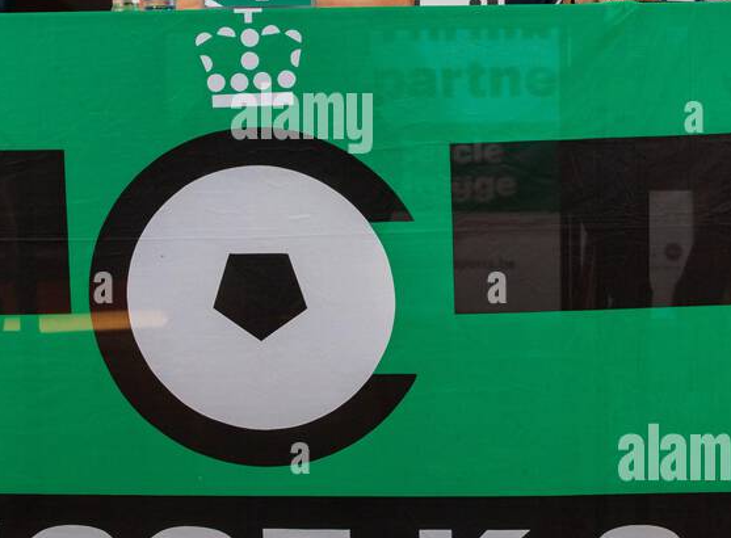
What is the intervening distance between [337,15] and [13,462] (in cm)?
90

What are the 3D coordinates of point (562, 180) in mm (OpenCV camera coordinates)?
(314, -144, 1901)

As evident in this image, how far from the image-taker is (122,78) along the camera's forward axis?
1886mm

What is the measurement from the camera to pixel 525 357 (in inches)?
75.5

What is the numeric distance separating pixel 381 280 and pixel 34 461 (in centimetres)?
64

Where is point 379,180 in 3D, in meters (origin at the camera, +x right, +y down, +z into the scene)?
(0.02, -0.14, 1.90)

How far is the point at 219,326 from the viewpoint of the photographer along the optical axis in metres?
1.92

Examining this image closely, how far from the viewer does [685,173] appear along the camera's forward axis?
6.22 ft

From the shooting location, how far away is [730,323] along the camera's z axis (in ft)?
6.24

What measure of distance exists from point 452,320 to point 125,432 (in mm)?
561

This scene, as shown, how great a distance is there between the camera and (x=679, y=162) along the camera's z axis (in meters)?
1.90

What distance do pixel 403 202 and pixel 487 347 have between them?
27cm

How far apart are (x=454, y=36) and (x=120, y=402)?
0.80 meters

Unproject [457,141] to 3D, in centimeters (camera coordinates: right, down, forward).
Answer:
(15, -21, 190)

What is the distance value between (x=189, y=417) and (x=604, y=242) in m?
0.73

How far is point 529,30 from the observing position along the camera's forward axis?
1884mm

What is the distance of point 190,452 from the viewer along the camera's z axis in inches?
75.8

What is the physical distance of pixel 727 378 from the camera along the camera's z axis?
6.25 feet
